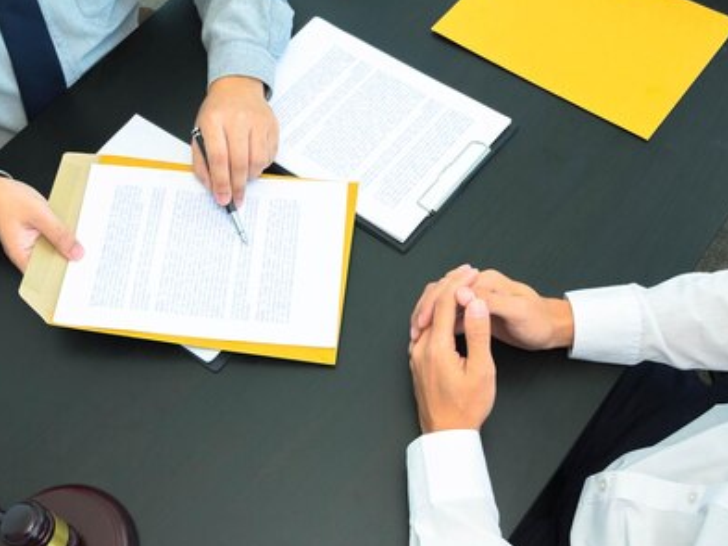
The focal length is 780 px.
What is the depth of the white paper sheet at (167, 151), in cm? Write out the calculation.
Opposite edges: (118, 128), (223, 364)
True size ≈ 30.8 cm
Apparent size = sqrt((223 - 118)^2 + (364 - 128)^2) = 258 px
Depth = focal length * true size / apparent size = 780 * 30.8 / 258 = 93.1 cm
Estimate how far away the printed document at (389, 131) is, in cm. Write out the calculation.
Opposite edges: (277, 66), (476, 171)
True size ≈ 26.8 cm
Apparent size = sqrt((476 - 277)^2 + (171 - 66)^2) = 225 px
Depth = focal length * true size / apparent size = 780 * 26.8 / 225 = 92.9 cm
